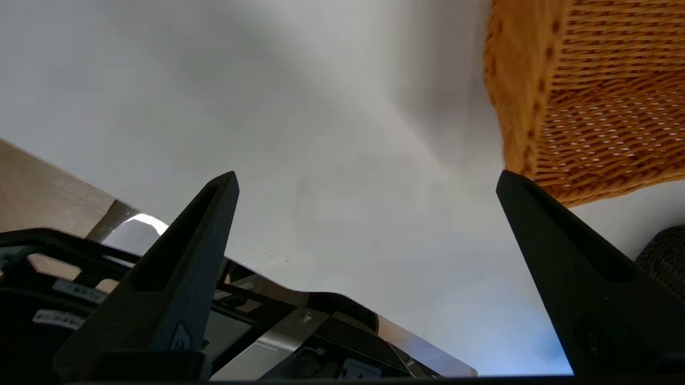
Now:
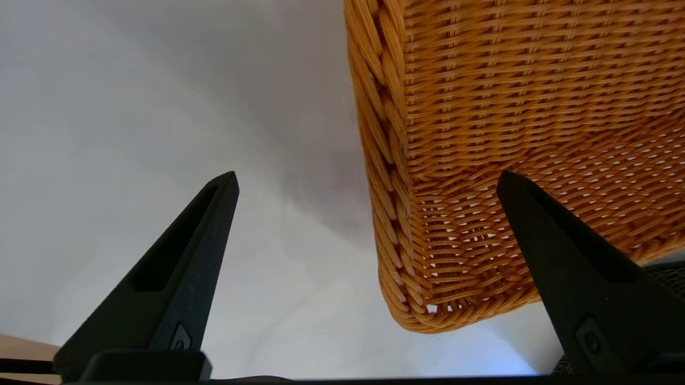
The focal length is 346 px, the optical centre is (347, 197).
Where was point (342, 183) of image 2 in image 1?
[439, 103]
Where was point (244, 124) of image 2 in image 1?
[377, 35]
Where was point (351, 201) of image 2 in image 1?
[442, 123]
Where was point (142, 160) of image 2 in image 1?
[290, 58]
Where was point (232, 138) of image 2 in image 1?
[364, 47]
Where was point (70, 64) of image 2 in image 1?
out of view
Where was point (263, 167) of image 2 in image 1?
[381, 78]
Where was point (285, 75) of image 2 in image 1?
out of view
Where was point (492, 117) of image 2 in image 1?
[572, 52]
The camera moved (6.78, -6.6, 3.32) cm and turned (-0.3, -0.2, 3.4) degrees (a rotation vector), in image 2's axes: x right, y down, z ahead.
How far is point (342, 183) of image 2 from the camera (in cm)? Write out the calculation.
Same point in image 1: (439, 103)
Lens distortion: small
With the camera's turn undone = (439, 103) rotated by (0.3, 0.2, -3.4) degrees = (435, 96)
Parallax in x = 435 - 342 = 93 px
Pixels from centre = 435 - 347 = 88 px
Depth = (focal length * move right - pixels from centre * move ahead) / parallax = (346 * 6.78 - 88 * 3.32) / 93 = (2345.88 - 292.16) / 93 = 2053.72 / 93 = 22.1 cm
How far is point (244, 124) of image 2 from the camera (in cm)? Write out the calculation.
Same point in image 1: (377, 35)
Lens distortion: small
With the camera's turn undone = (377, 35) rotated by (0.3, 0.2, -3.4) degrees = (369, 31)
Parallax in x = 369 - 244 = 125 px
Pixels from centre = 369 - 347 = 22 px
Depth = (focal length * move right - pixels from centre * move ahead) / parallax = (346 * 6.78 - 22 * 3.32) / 125 = (2345.88 - 73.04) / 125 = 2272.84 / 125 = 18.2 cm
